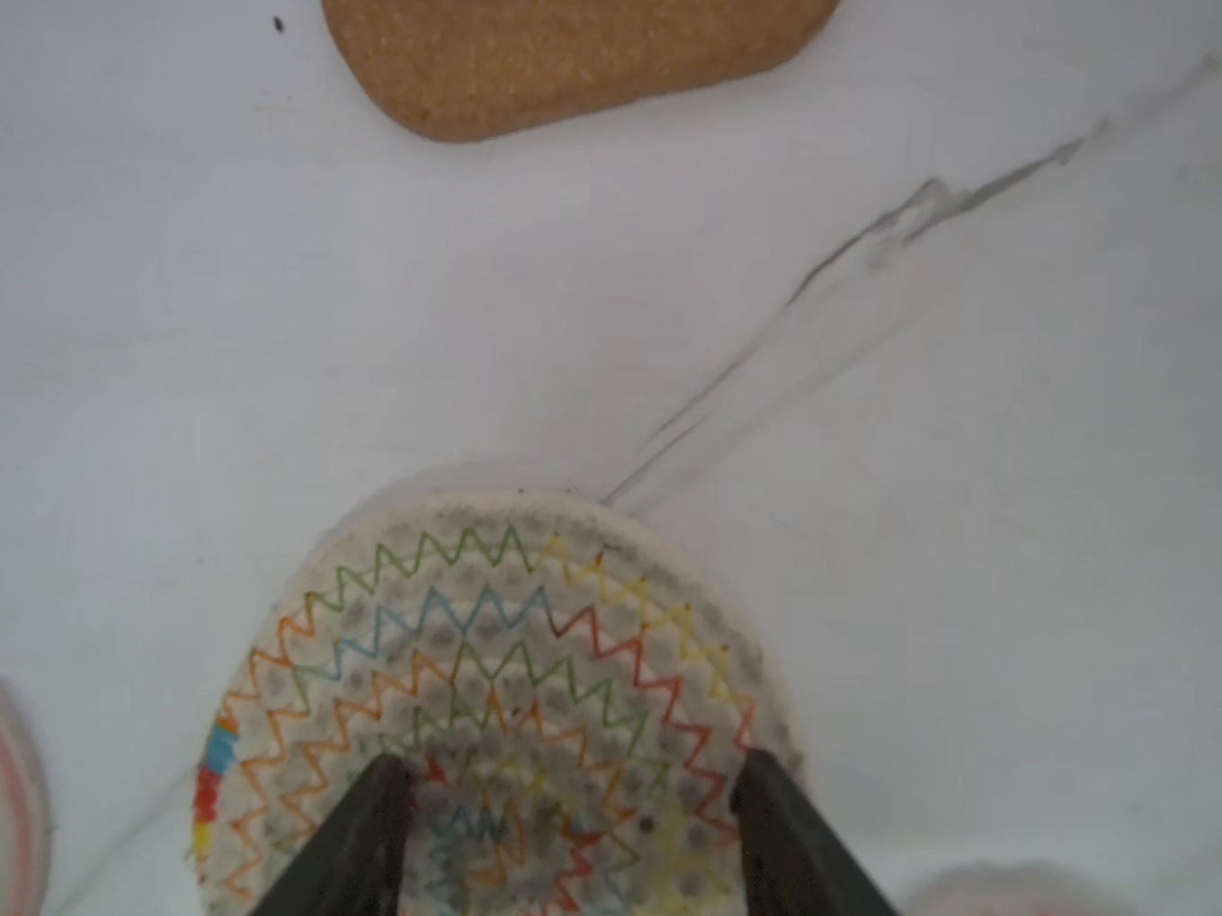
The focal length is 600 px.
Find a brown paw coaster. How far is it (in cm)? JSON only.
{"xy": [496, 33], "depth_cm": 9.8}
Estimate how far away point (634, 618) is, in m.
0.098
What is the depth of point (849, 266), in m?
0.103
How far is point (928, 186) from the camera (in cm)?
10.2
